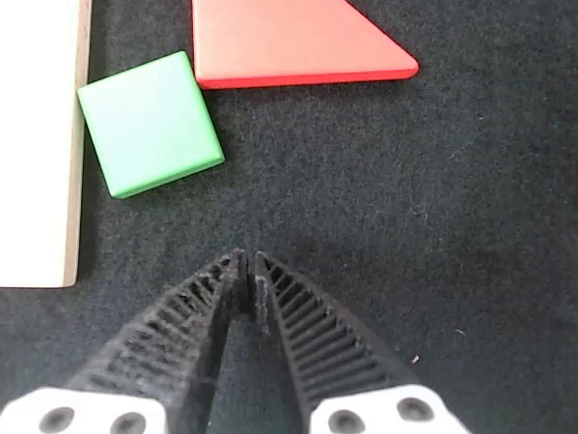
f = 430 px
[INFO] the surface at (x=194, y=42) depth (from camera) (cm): 15.3
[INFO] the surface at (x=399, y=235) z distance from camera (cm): 14.9
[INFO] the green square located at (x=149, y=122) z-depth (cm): 14.3
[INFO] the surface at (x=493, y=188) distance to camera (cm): 15.0
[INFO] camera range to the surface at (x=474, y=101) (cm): 15.3
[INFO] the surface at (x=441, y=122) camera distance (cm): 15.2
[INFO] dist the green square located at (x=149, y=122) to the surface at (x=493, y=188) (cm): 11.8
